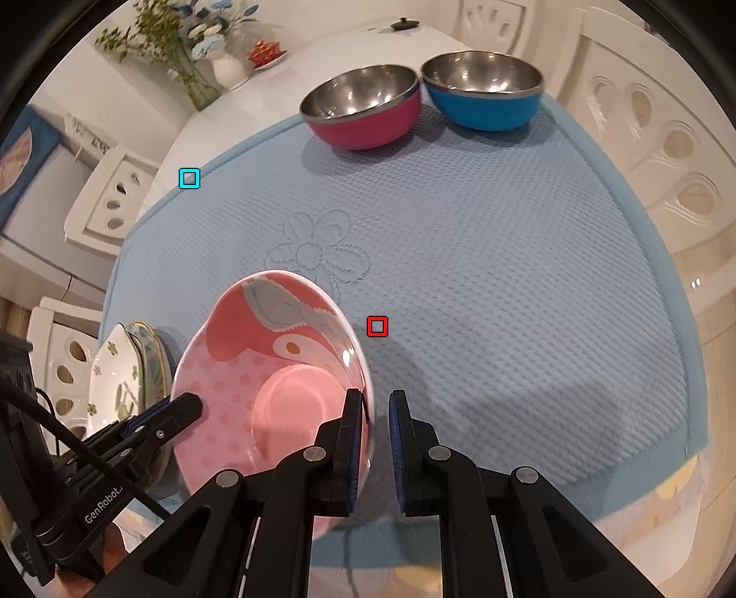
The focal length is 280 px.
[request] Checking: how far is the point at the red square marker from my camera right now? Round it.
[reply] 19cm.
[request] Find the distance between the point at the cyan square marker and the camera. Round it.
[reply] 35cm.
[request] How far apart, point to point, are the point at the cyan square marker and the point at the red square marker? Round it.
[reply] 42cm.
